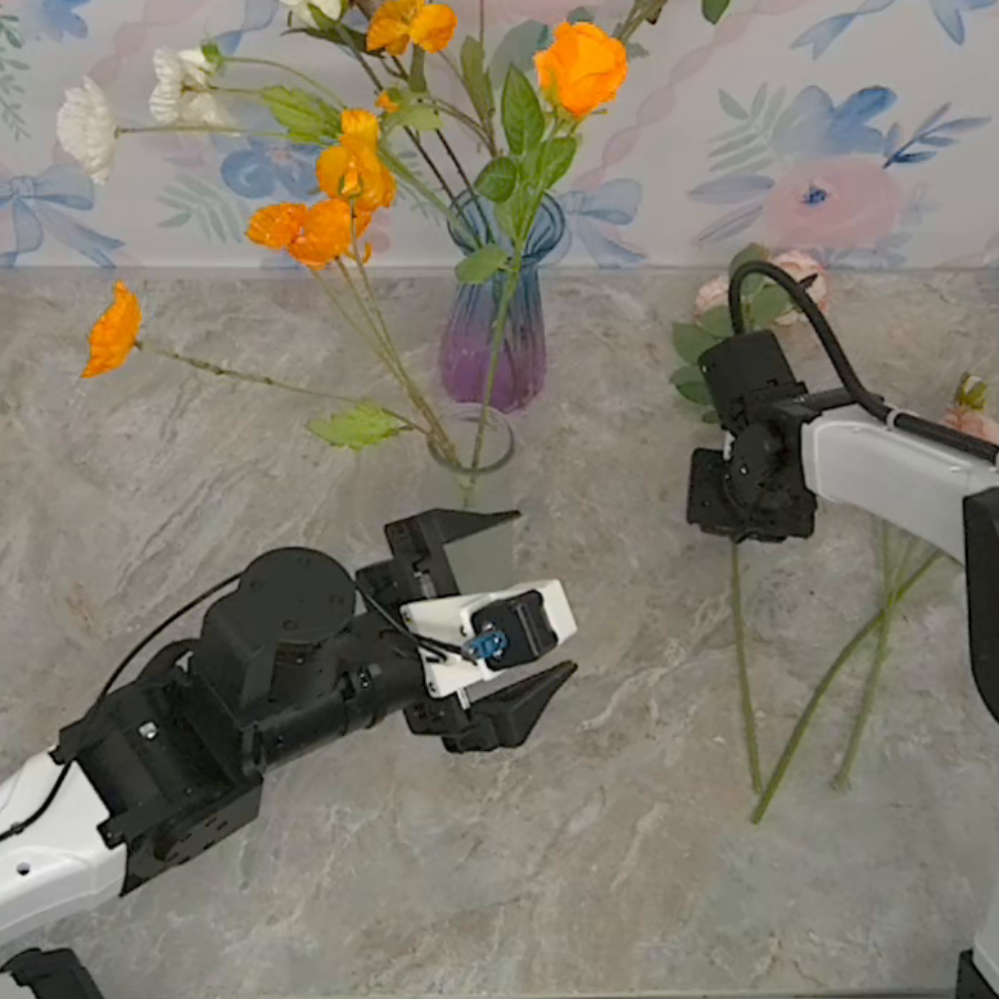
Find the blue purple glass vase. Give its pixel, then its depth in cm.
(494, 340), 106.6 cm
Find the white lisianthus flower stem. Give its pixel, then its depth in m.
(193, 86), 0.814 m
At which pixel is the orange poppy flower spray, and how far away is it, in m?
(404, 25), 0.875 m
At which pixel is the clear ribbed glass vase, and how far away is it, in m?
(473, 439), 0.877 m
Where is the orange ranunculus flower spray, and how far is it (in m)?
(320, 233), 0.717 m
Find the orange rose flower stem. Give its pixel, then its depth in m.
(583, 66), 0.780 m
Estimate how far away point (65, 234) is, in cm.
122.7
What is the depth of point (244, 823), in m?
0.572
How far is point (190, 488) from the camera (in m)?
1.064
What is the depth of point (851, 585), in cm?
100.1
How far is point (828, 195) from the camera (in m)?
1.201
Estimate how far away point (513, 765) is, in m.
0.900
